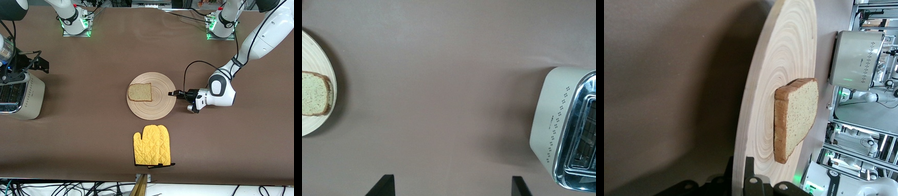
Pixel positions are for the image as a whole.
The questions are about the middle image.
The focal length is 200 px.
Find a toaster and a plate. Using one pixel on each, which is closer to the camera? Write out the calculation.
Toaster: at (582, 133), depth ≈ 41.3 cm
Plate: at (316, 56), depth ≈ 48.5 cm
Comparison: 41.3 < 48.5
Closer to the camera: toaster
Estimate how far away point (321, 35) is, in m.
0.497
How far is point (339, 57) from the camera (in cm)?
51.1
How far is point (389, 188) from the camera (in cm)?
14.2
